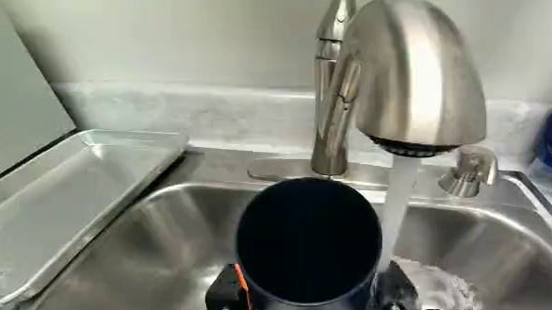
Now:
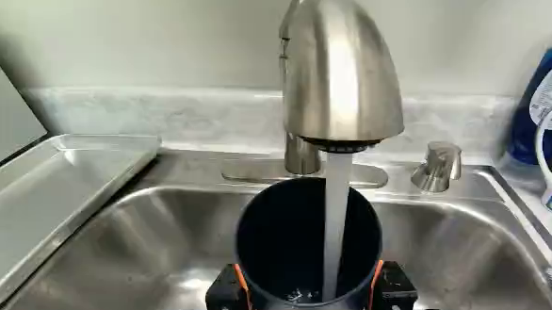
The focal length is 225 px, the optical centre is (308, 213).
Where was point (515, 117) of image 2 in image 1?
[548, 123]
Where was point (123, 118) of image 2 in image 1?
[151, 115]
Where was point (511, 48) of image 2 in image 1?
[547, 53]
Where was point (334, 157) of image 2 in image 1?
[400, 160]
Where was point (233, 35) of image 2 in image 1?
[264, 35]
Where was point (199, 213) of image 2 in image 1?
[224, 211]
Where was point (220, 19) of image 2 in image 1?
[253, 18]
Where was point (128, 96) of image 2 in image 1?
[157, 93]
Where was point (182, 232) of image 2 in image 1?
[206, 229]
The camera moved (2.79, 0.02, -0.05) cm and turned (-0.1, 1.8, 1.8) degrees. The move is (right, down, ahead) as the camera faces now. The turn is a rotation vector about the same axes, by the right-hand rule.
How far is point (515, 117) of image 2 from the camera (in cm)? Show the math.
Match in image 1: (548, 123)
Lens distortion: too large to triangulate
Depth ≈ 33.9 cm
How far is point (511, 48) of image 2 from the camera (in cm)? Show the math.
Match in image 1: (547, 53)
Lens distortion: too large to triangulate
Depth ≈ 31.1 cm
